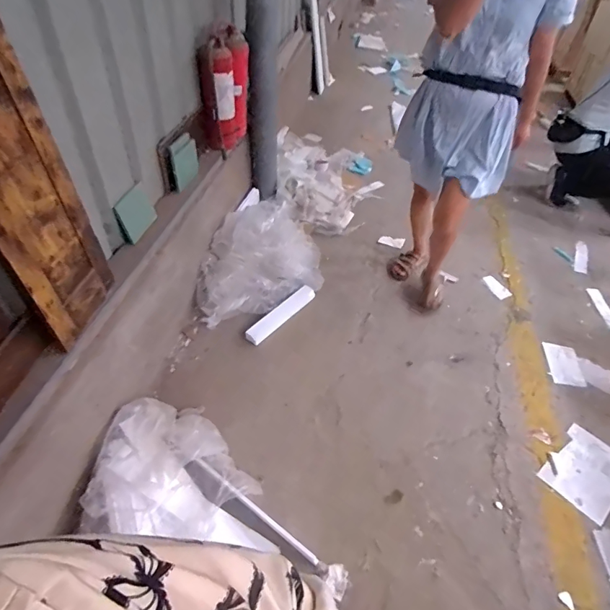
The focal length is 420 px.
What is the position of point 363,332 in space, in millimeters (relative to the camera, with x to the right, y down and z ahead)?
(252, 120, 1802)

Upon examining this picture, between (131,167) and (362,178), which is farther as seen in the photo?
(362,178)

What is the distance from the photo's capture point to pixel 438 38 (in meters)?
1.267

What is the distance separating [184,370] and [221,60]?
4.026 ft

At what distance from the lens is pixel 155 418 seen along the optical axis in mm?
1335

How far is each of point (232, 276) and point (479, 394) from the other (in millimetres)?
1101

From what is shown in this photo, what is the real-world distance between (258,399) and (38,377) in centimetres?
76.3

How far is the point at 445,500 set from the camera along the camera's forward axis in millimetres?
1317

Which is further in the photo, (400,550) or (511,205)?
(511,205)

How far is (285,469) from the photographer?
137.8 cm

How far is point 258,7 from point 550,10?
3.835 feet

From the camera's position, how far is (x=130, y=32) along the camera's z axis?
1.131 meters

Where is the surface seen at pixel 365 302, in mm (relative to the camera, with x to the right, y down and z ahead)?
(283, -12, 1934)

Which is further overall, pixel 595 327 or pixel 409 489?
pixel 595 327

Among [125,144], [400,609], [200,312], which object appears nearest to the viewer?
[400,609]

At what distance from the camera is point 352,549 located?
1.230 metres

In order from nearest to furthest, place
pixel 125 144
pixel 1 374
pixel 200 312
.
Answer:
pixel 1 374 < pixel 125 144 < pixel 200 312

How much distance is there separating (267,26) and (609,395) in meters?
2.087

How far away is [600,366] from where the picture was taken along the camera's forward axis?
1.720 metres

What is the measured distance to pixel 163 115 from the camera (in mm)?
1422

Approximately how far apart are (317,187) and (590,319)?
1.528 metres

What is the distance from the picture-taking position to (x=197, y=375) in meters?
1.668

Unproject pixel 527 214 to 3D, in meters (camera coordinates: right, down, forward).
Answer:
(1.283, -0.522, 2.398)
